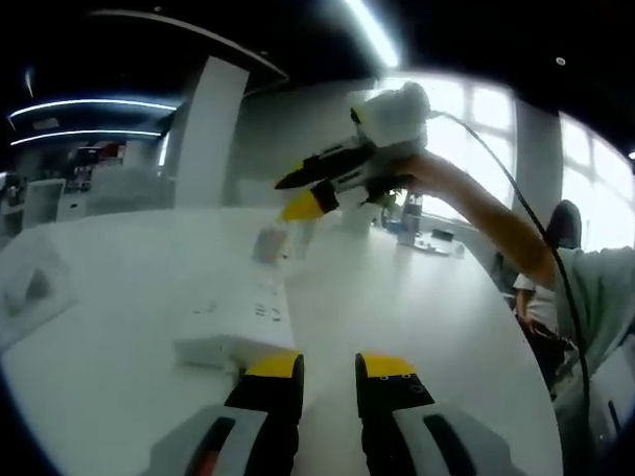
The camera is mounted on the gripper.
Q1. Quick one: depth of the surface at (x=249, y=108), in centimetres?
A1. 301.8 cm

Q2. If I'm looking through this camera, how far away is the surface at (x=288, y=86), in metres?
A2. 2.661 m

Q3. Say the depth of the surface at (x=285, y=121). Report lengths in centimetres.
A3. 274.9 cm

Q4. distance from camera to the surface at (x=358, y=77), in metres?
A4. 2.208 m

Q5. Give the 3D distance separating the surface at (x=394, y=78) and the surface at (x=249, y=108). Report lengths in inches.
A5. 88.0 in

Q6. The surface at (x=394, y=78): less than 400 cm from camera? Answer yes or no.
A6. Yes

